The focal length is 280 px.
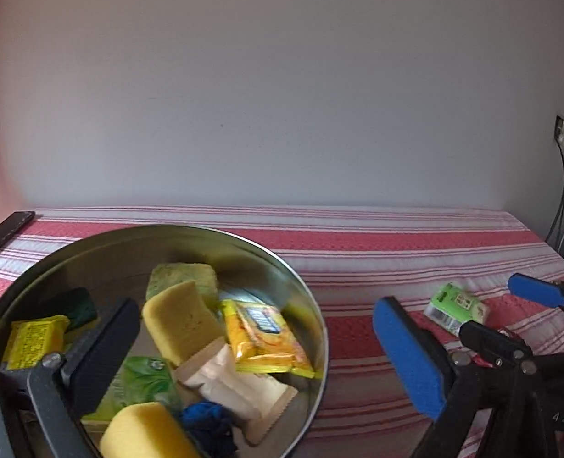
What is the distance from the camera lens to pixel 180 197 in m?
0.470

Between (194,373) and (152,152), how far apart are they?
380 millimetres

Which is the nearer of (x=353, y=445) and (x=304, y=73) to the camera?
(x=353, y=445)

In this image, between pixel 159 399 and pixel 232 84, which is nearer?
pixel 159 399

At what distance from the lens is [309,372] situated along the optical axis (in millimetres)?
172

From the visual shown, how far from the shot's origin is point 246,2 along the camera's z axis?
32.4cm

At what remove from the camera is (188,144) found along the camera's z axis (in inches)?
16.83

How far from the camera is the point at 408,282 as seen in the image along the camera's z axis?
0.313m

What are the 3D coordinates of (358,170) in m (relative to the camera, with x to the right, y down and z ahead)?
(0.138, -0.103, 0.485)

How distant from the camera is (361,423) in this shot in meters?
0.163

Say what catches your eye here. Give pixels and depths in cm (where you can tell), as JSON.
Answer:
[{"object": "round metal tin", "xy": [304, 300], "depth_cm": 20.2}, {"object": "green tissue pack", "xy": [455, 305], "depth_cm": 23.9}, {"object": "black phone", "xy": [2, 234]}, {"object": "yellow cracker packet", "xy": [264, 335], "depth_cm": 19.2}]

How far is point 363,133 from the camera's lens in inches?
17.76

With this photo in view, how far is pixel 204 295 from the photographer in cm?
23.1

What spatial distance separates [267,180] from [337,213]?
0.430 ft

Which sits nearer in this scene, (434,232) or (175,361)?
(175,361)

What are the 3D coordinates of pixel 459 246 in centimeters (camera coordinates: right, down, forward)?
(29.1, 3.0, 39.2)

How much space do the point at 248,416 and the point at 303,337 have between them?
7.3 cm
